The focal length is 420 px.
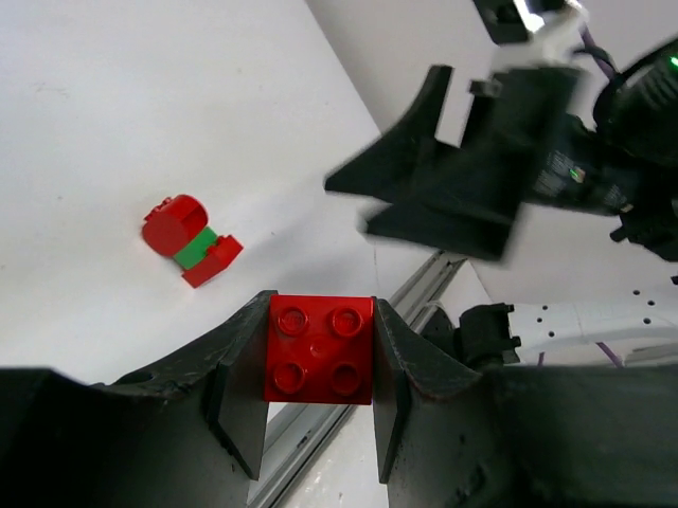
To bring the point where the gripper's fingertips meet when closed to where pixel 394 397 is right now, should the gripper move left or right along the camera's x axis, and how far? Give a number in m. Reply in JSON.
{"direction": "right", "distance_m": 0.017}

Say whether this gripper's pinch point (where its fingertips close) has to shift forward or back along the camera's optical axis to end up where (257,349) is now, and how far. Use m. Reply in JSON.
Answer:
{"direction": "back", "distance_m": 0.034}

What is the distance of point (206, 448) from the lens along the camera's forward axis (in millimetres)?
73

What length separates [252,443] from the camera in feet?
0.363

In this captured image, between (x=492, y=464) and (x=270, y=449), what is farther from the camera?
(x=270, y=449)

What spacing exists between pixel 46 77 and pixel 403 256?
53.6 centimetres

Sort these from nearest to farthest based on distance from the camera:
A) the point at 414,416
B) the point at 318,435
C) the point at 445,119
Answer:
the point at 414,416
the point at 318,435
the point at 445,119

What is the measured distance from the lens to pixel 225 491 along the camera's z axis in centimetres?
8.5

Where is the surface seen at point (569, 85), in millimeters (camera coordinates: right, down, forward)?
(108, -81, 192)

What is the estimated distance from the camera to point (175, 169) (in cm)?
45.2

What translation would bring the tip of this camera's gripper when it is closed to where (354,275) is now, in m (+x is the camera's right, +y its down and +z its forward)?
(0.028, 0.009, 0.456)

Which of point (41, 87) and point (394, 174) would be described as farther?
point (41, 87)

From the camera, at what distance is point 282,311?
12.9 cm

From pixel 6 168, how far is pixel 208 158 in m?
0.199

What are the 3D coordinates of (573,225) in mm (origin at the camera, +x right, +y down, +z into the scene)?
(423, -58, 744)

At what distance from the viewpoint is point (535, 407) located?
0.033 meters

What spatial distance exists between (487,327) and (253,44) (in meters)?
0.542

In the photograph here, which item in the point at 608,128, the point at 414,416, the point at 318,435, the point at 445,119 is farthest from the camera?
the point at 445,119

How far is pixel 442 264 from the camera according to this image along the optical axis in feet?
2.724

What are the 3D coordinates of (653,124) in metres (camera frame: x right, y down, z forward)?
(0.176, -0.075, 0.231)

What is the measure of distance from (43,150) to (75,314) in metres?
0.151

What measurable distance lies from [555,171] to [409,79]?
0.623 meters

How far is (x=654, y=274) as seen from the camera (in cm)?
70.4

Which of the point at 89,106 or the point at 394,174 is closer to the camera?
the point at 394,174

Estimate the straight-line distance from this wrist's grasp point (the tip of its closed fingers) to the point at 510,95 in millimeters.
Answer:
144

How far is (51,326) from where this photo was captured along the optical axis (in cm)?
31.9

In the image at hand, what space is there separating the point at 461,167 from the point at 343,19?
2.478ft
